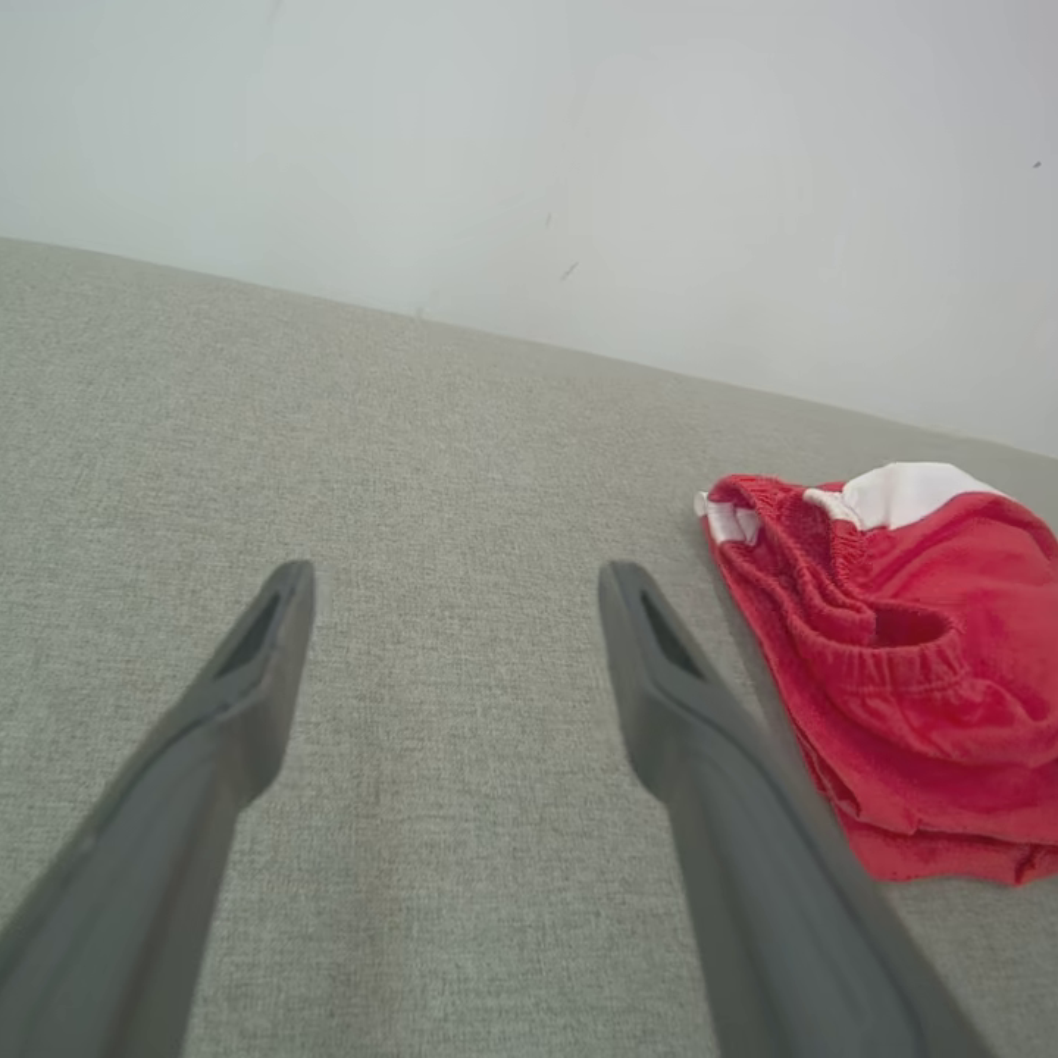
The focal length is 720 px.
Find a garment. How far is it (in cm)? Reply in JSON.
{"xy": [1008, 773], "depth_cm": 22.0}
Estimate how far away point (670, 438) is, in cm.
37.6
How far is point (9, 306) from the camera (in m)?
0.329
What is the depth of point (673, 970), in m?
0.180
